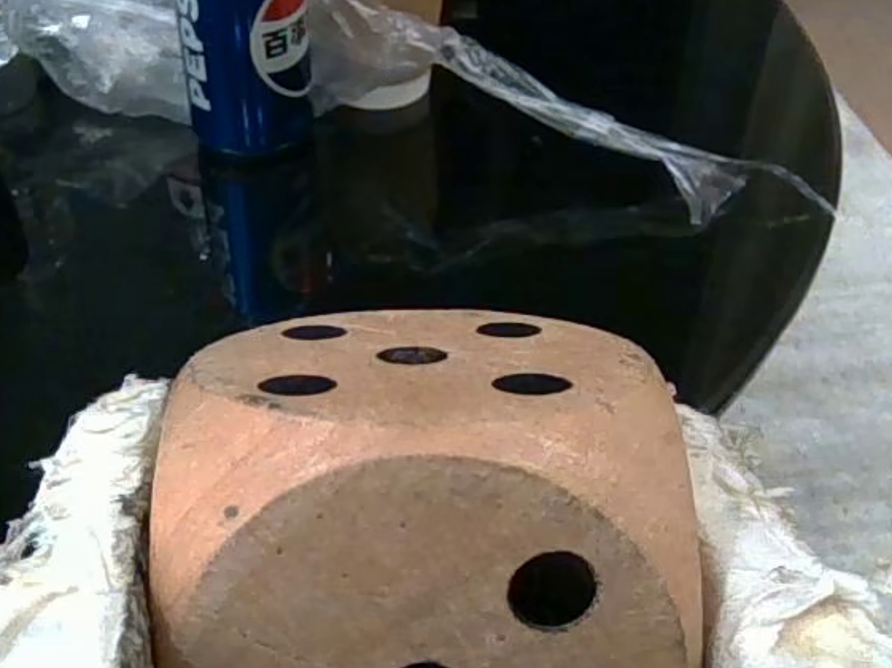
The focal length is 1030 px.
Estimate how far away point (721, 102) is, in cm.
55.5
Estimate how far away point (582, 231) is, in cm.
49.0
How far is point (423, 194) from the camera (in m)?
0.516
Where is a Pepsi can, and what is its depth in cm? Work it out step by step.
Position in the image: (239, 24)
Endpoints: (180, 33), (305, 28)
Span in the image = sqrt((305 - 180)^2 + (33 - 28)^2) = 125 px
True span ≈ 6.2 cm
Distance from the camera = focal length * true span / span in the image = 1030 * 6.2 / 125 = 51.1 cm
